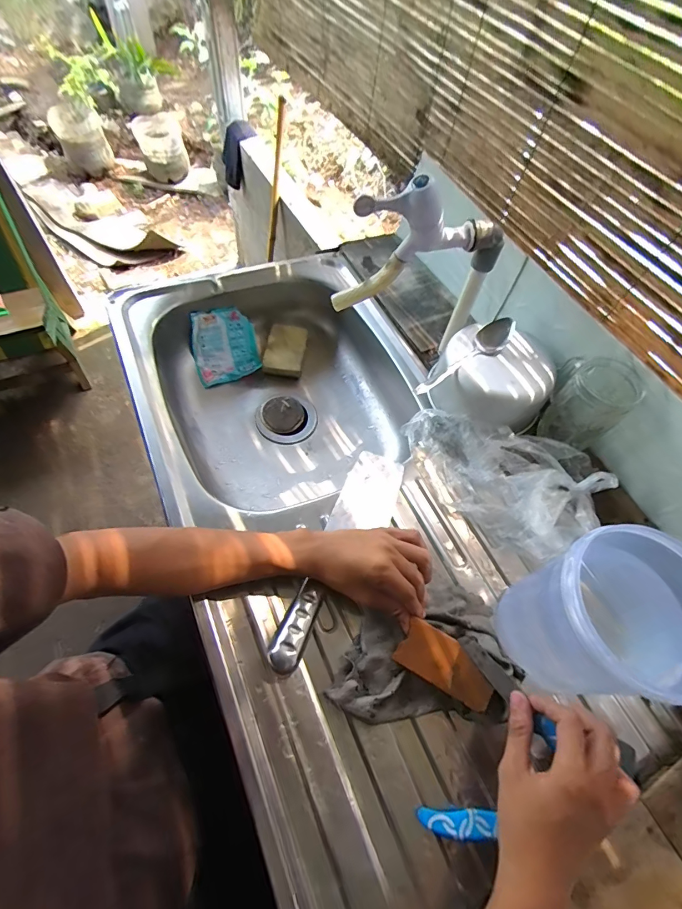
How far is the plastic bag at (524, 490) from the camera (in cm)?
53.5
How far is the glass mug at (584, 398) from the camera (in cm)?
52.8
